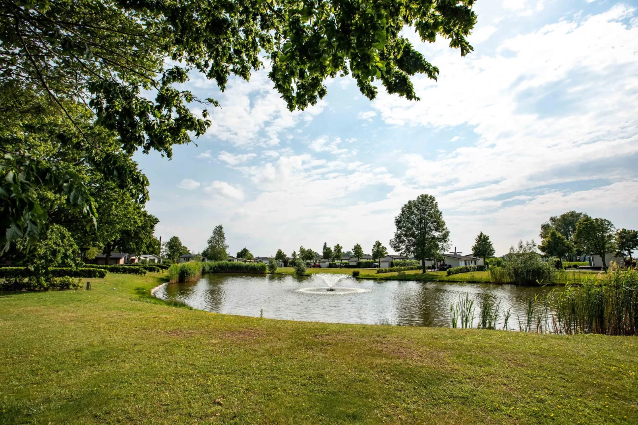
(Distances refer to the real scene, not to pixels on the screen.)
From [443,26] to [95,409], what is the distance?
7.61 m

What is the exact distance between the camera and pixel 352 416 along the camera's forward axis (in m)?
4.35

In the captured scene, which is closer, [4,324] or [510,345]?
[510,345]

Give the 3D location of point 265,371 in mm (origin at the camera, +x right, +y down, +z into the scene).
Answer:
(-1028, 3060, 5863)

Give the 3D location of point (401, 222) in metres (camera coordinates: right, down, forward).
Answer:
(14.35, 1.70, 53.34)

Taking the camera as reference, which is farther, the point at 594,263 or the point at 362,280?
the point at 594,263

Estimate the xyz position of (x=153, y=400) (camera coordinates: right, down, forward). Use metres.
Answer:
(-2.58, 2.94, 4.76)

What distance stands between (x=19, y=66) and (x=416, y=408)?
12.0 meters

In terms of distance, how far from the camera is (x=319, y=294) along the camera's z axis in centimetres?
2609

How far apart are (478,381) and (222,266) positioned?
6064 cm

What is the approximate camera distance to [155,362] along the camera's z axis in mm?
6285

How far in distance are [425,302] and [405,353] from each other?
1642cm

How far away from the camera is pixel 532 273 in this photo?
2992 centimetres

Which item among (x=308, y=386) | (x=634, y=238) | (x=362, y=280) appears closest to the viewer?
(x=308, y=386)

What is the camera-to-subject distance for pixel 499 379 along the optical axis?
5.45 m

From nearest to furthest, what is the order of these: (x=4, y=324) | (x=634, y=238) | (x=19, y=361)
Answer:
(x=19, y=361) → (x=4, y=324) → (x=634, y=238)

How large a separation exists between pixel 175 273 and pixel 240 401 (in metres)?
36.6

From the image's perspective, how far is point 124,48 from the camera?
8250 millimetres

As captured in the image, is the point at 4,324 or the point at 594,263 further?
the point at 594,263

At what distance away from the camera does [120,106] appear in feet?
17.1

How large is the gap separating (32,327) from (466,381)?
1189cm

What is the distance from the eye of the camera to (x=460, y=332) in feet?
30.0

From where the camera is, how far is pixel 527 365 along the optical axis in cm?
607
